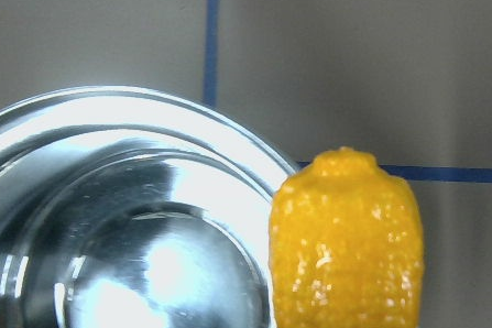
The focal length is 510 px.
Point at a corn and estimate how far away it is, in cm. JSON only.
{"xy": [347, 249], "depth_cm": 13.3}
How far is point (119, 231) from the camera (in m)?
0.30
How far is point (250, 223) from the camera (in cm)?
29.1
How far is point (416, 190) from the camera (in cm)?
36.3
